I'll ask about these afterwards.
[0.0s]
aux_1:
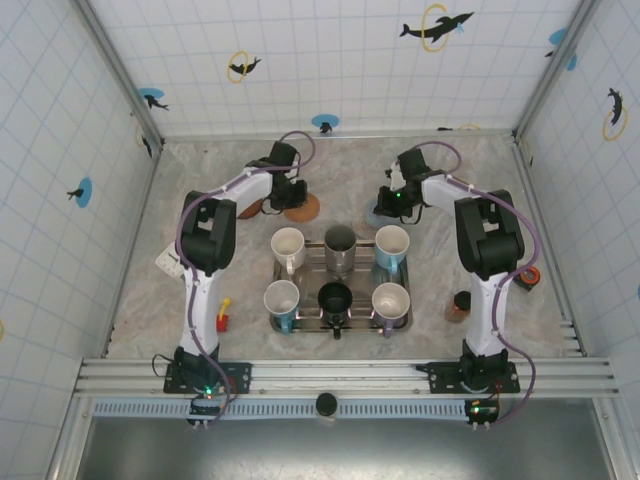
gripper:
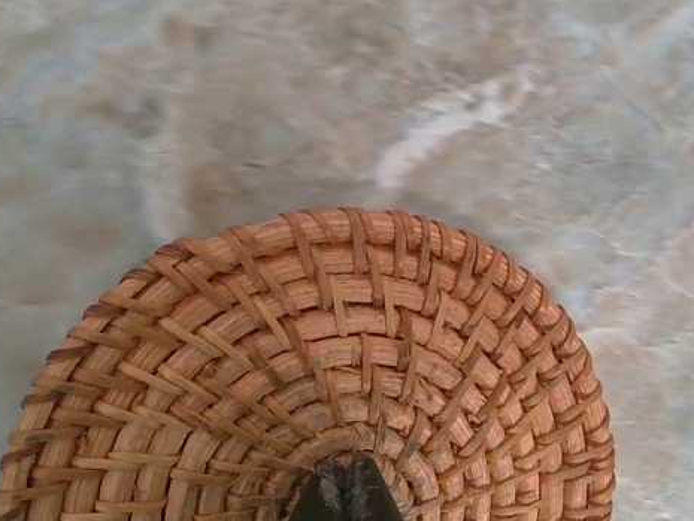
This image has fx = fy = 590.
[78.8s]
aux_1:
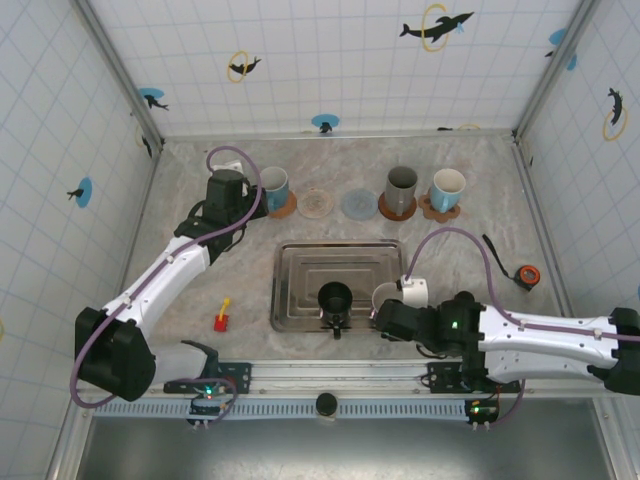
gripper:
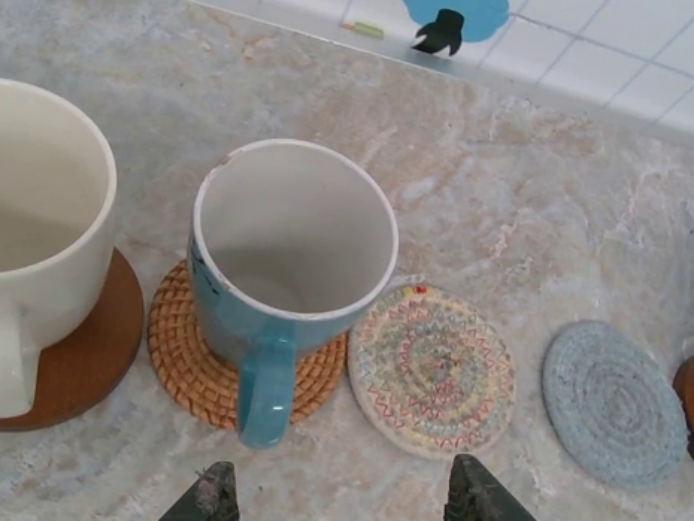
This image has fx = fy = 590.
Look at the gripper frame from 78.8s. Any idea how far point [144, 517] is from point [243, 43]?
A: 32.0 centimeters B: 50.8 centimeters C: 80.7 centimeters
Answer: A
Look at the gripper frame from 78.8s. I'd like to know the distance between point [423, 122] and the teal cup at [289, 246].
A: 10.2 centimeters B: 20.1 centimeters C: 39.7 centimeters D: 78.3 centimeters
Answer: B
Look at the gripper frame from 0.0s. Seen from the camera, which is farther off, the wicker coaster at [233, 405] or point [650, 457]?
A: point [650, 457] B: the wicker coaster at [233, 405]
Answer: A
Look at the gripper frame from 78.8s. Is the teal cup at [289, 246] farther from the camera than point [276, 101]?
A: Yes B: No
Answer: B
